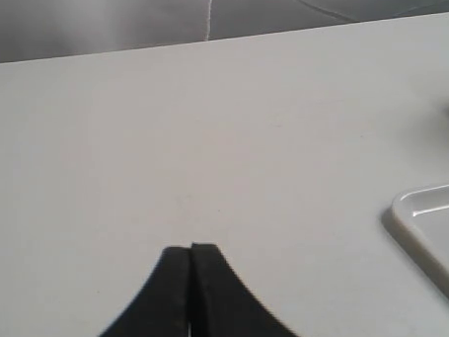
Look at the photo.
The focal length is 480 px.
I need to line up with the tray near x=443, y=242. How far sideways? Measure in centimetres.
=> right by 18.4cm
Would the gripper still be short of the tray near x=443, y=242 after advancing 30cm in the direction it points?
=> nope
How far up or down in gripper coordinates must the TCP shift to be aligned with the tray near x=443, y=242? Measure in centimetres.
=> down by 10.0cm
